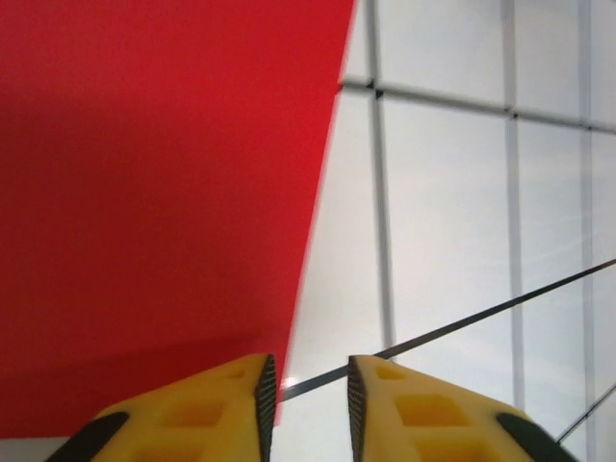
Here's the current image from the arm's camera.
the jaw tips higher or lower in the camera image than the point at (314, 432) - Higher
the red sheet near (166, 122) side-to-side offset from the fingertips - Left 3.8 cm
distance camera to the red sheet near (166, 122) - 9.7 cm
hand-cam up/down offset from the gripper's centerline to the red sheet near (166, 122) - Up 5.4 cm
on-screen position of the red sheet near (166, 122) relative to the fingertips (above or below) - Above
